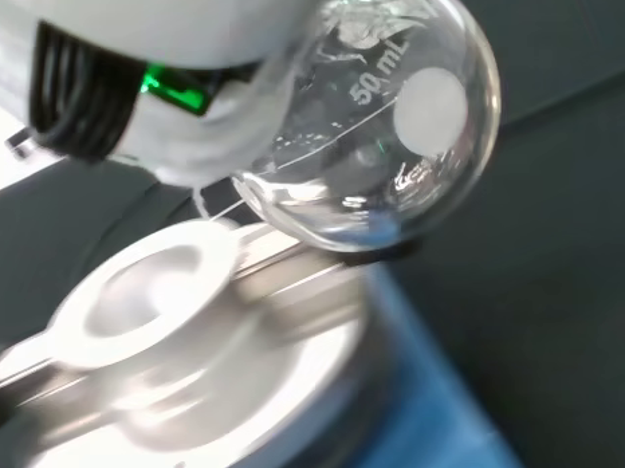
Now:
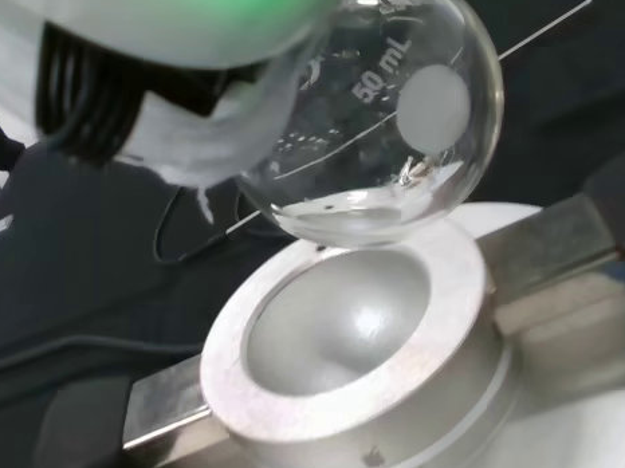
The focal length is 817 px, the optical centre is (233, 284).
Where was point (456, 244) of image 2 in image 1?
[229, 238]
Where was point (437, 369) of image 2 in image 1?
[198, 312]
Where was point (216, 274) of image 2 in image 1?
hidden
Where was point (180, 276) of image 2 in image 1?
hidden
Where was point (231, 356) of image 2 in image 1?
[75, 318]
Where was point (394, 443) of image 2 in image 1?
[173, 366]
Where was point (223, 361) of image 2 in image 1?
[68, 322]
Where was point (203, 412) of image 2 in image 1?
[55, 359]
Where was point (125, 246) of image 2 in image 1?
[53, 280]
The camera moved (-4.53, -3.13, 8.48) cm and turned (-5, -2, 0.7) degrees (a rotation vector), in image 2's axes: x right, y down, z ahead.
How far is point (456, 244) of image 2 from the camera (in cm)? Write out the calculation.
Match in image 1: (229, 238)
Lens distortion: small
With the camera's turn undone = (229, 238) rotated by (5, 2, -0.7) degrees = (257, 166)
Parallax in x = 257 - 456 = -199 px
Pixels from centre = 257 - 233 = 24 px
Depth = (focal length · move right - pixels from centre · move ahead) / parallax = (817 · (-4.53) - 24 · 8.48) / (-199) = (-3701.01 - 203.52) / (-199) = -3904.53 / (-199) = 19.6 cm
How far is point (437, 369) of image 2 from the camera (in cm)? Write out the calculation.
Match in image 1: (198, 312)
Lens distortion: small
With the camera's turn undone = (198, 312) rotated by (5, 2, -0.7) degrees = (226, 241)
Parallax in x = 226 - 437 = -211 px
Pixels from centre = 226 - 233 = -7 px
Depth = (focal length · move right - pixels from centre · move ahead) / parallax = (817 · (-4.53) - (-7) · 8.48) / (-211) = (-3701.01 - (-59.36)) / (-211) = -3641.65 / (-211) = 17.3 cm
